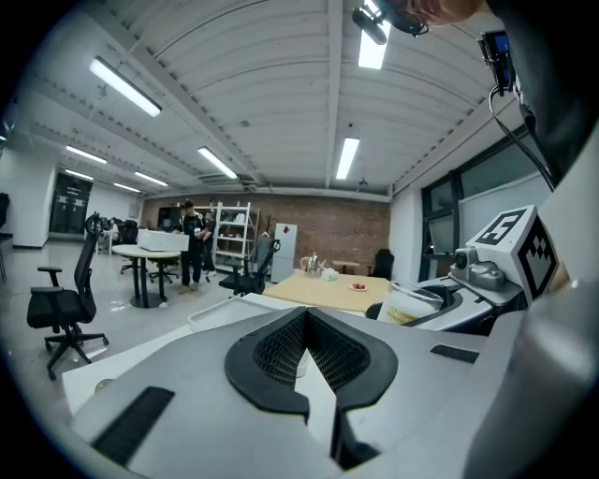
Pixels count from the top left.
closer to viewer the spot at (354, 132) vs the spot at (286, 111): The spot at (286, 111).
distance camera to the spot at (416, 168): 2.25 meters.
the spot at (254, 235) camera distance: 3.99 meters.
the spot at (286, 111) to the spot at (416, 168) straight line: 2.65 meters.
